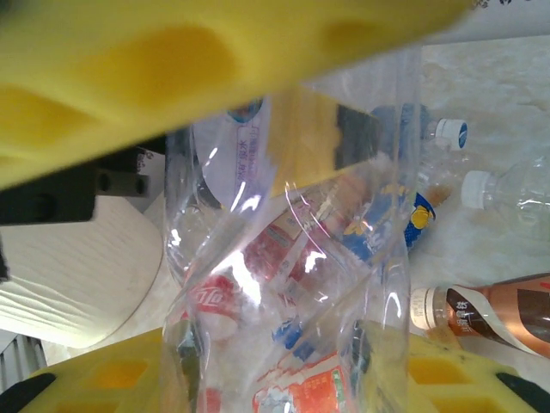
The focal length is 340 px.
Estimate how far from the lens the spot at [463, 274] is.
a) 1.287 meters
b) 0.469 meters
c) 0.777 meters
d) 0.283 meters

d) 0.283 meters

At what distance from the camera does the spot at [403, 217] appear?
a) 0.678 meters
b) 1.050 meters
c) 0.438 meters
d) 0.282 meters

d) 0.282 meters

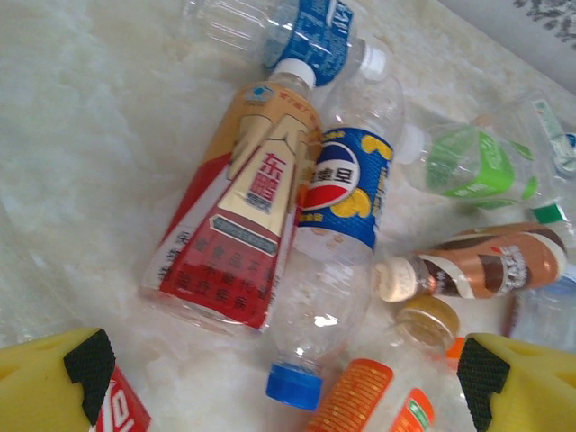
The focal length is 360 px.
Estimate how far from the lens the spot at [184, 94] is.
a) 0.251 meters
b) 0.036 meters
c) 0.068 meters
d) 0.131 meters

a) 0.251 meters

At what distance from the camera does the spot at [162, 351] appear?
a) 0.049 meters
b) 0.099 meters
c) 0.202 meters

c) 0.202 meters

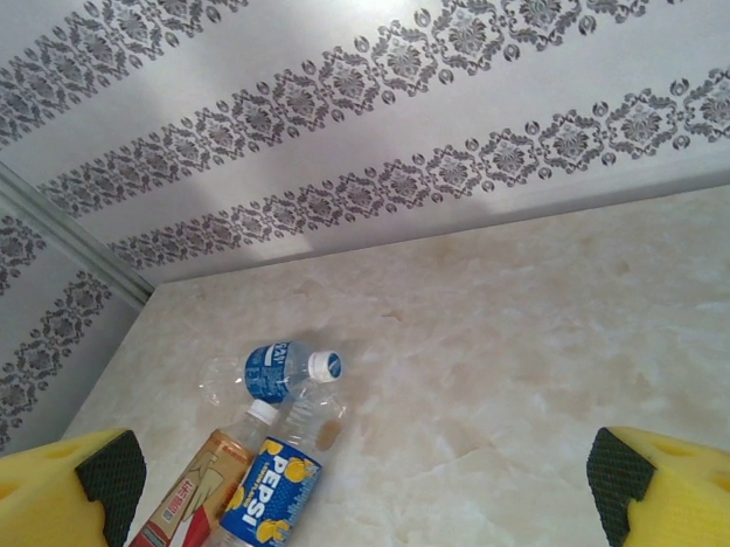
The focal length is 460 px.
Estimate how far from the lens the spot at [468, 471] is.
a) 0.150 meters
b) 0.358 meters
c) 0.232 meters

b) 0.358 meters

At what distance from the camera does the spot at [342, 404] appear?
a) 0.458 meters
b) 0.232 meters

a) 0.458 meters

